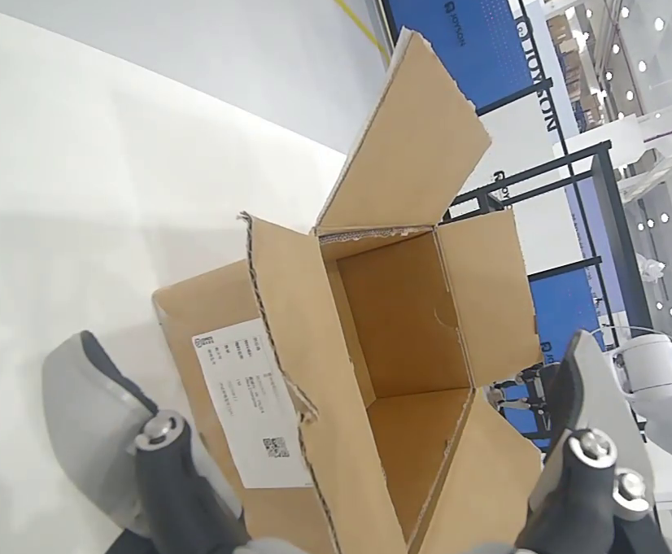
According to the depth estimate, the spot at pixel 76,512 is 235 mm from the camera.
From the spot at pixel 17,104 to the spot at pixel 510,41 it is 3476 mm.
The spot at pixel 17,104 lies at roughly 284 mm from the camera.
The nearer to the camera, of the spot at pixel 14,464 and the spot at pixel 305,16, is the spot at pixel 14,464.
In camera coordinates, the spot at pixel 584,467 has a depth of 68 mm.
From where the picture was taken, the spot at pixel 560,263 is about 2842 mm away.
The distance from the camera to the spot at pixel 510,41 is 2926 mm.
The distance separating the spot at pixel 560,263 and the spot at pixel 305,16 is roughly 2373 mm.
